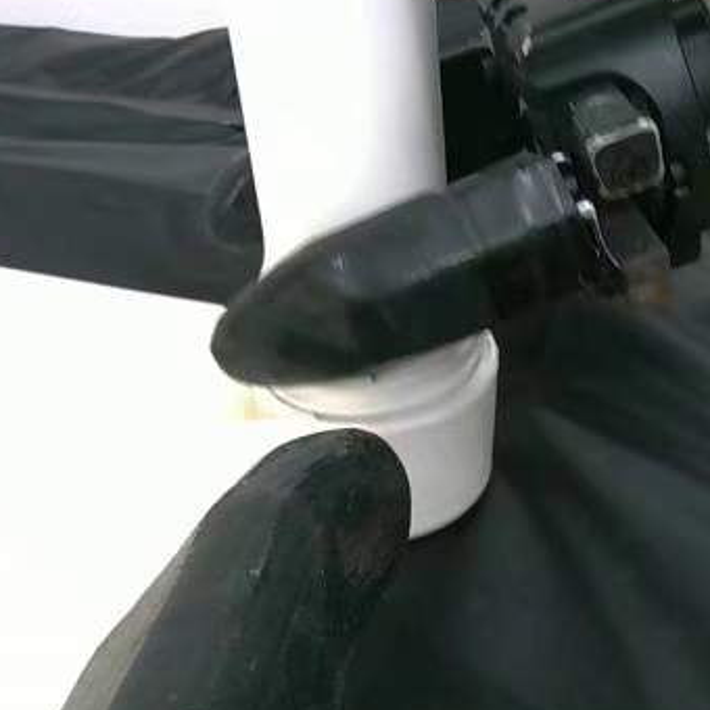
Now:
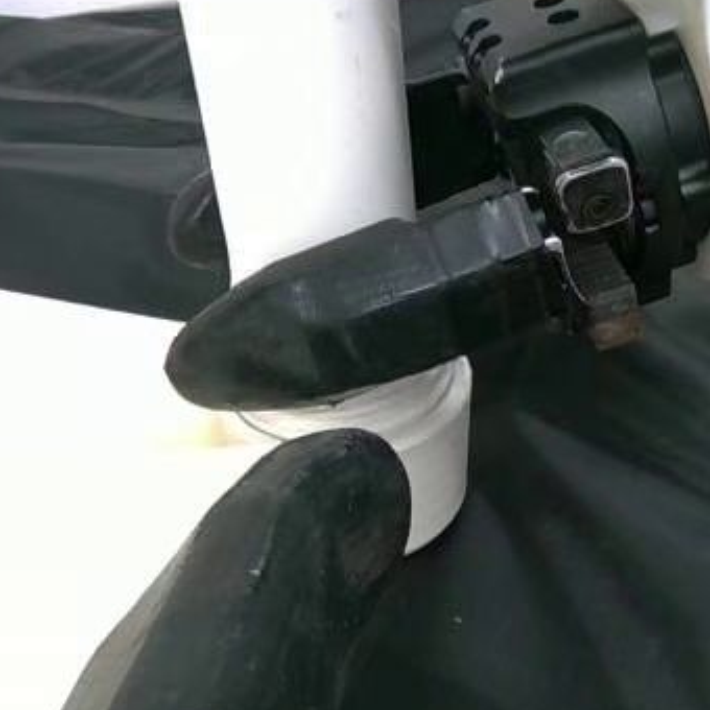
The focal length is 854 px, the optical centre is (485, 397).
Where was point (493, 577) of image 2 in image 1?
[512, 566]
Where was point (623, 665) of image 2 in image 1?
[642, 653]
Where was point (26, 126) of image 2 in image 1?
[47, 125]
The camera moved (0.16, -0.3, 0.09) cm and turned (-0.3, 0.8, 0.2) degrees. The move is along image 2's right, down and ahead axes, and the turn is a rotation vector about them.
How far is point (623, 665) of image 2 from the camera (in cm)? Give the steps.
Same point in image 1: (642, 653)
Lens distortion: small
With the camera's turn undone = (642, 653) rotated by (0.3, -0.8, -0.2) degrees = (630, 647)
Parallax in y = 647 - 665 = -18 px
Pixels from centre = 647 - 397 = 250 px
Depth = (focal length * move down - pixels from centre * move ahead) / parallax = (854 * (-0.3) - 250 * 0.09) / (-18) = (-256.2 - 22.5) / (-18) = -278.7 / (-18) = 15.5 cm
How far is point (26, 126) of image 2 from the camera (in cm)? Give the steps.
Same point in image 1: (47, 125)
Lens distortion: small
With the camera's turn undone = (47, 125) rotated by (0.3, -0.8, -0.2) degrees = (30, 120)
Parallax in y = 120 - 126 = -6 px, too small to triangulate
Depth ~ 39.5 cm
